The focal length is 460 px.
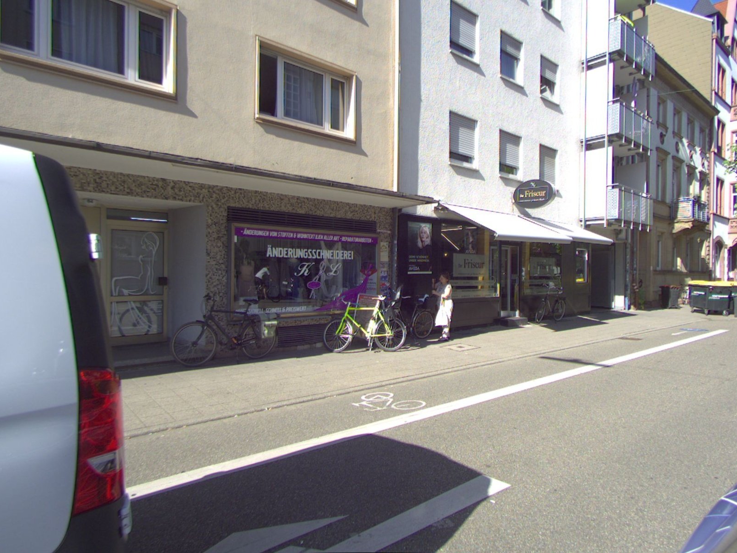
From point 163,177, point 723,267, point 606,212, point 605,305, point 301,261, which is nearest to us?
point 163,177

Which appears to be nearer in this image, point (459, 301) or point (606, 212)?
point (459, 301)

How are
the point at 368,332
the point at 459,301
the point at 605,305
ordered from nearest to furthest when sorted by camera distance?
1. the point at 368,332
2. the point at 459,301
3. the point at 605,305

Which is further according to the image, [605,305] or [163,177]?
[605,305]

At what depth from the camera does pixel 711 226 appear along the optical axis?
2654 cm

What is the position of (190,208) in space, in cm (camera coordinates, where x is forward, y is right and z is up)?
(804, -313, 116)

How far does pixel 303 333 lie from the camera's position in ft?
29.2

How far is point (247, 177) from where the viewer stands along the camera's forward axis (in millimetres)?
7402

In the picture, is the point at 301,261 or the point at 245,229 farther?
the point at 301,261

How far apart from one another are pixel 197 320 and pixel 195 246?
1429 mm

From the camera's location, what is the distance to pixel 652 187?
20797 millimetres

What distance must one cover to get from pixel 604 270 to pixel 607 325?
22.9ft

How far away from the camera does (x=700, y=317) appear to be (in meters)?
16.9

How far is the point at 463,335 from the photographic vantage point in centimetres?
1111

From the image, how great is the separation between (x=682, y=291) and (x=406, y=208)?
2026cm

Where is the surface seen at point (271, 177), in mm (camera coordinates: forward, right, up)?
(7397, -1579, 1544)

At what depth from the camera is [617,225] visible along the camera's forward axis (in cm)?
1803

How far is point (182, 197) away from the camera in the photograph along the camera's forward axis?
7413 millimetres

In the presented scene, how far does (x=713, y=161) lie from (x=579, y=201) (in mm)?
17415

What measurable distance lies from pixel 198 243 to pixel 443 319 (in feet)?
18.0

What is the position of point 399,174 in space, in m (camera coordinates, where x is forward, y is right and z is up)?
(10.50, 0.70, 2.26)

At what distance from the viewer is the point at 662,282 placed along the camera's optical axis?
21656 millimetres

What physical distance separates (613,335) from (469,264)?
163 inches
